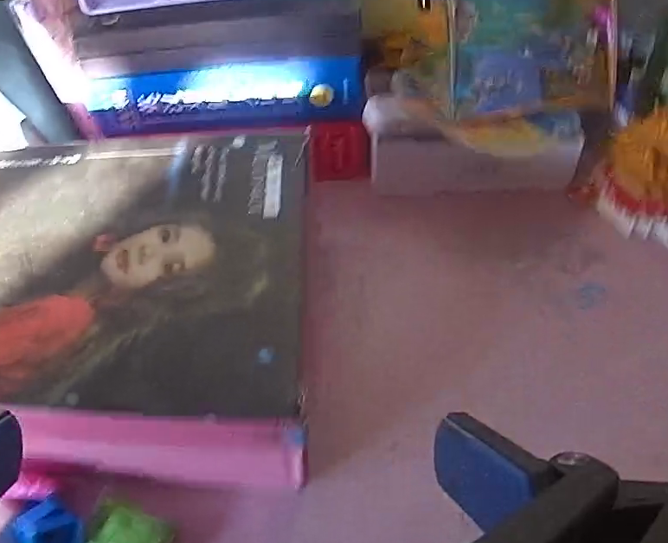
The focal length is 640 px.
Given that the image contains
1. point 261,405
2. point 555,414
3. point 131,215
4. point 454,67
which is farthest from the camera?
point 454,67

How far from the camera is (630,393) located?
42.6cm

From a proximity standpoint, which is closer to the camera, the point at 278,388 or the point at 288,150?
the point at 278,388

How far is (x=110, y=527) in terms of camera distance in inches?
14.08

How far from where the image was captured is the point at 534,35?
47.0 cm

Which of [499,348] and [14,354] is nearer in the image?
[14,354]

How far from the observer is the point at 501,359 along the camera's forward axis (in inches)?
17.49

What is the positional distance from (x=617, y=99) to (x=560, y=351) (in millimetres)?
239

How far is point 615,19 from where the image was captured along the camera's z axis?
479mm

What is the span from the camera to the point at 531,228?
1.689 feet

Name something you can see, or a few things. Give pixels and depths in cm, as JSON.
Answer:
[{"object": "pink box", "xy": [140, 446], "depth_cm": 33.5}, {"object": "pink desk", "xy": [529, 334], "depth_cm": 45.7}]

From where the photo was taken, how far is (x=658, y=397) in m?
0.423

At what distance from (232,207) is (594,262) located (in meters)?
0.296

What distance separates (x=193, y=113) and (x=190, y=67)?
1.62 inches

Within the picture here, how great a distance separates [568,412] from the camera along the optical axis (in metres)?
0.419

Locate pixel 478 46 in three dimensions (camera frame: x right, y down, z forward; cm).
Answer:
(11.4, -16.9, 46.2)

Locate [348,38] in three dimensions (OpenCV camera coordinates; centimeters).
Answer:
(1.4, -16.8, 44.5)

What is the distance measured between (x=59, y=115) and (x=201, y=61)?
14.3 cm
